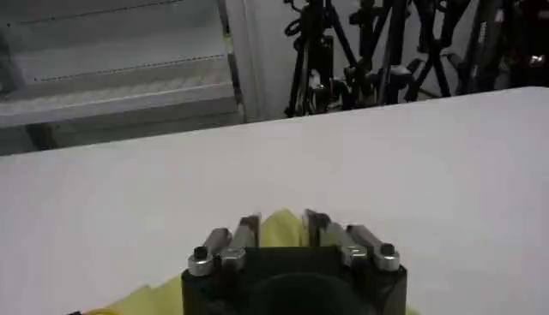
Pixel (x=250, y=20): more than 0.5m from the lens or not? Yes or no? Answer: yes
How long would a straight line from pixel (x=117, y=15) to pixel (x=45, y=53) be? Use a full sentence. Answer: A straight line from pixel (x=117, y=15) to pixel (x=45, y=53) would be 0.321m long.
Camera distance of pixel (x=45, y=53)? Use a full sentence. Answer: From where the picture was taken, pixel (x=45, y=53) is about 1.069m away.
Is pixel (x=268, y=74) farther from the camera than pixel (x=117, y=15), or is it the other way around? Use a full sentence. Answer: Comparing how far pixel (x=268, y=74) and pixel (x=117, y=15) are from the camera, the farther is pixel (x=268, y=74).
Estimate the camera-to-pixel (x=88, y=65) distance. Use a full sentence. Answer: Measured from the camera, pixel (x=88, y=65) is 1.040m away.
